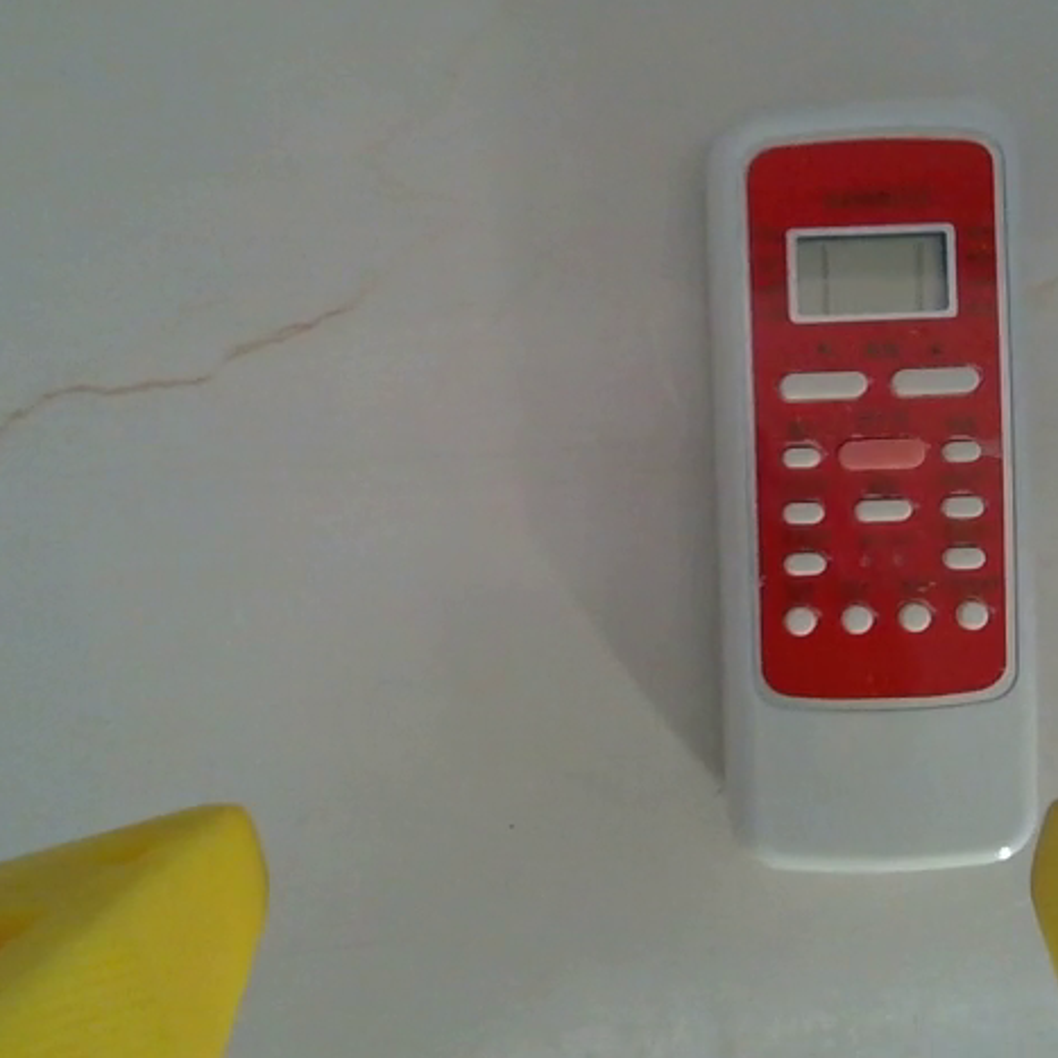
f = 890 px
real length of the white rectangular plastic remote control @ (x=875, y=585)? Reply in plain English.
It measures roughly 131 millimetres.
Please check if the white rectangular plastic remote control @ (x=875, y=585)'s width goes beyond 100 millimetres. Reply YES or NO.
NO
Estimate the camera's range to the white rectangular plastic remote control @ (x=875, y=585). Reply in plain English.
Depth: 151 millimetres.
